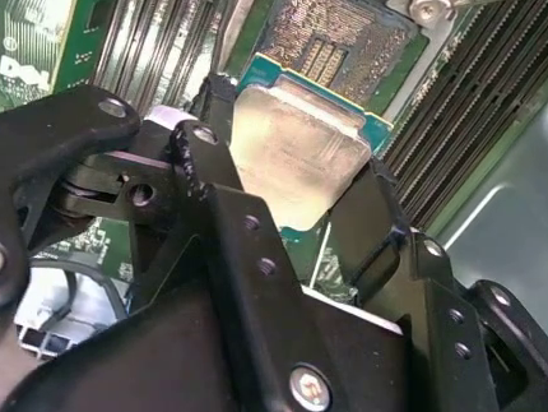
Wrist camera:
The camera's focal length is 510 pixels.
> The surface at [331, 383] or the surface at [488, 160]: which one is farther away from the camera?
The surface at [488, 160].
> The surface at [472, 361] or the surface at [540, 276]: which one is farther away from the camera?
The surface at [540, 276].
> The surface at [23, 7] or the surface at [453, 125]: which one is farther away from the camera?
The surface at [453, 125].
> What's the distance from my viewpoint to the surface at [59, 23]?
About 7.1 in.
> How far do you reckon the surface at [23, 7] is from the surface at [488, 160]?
About 7.6 in.
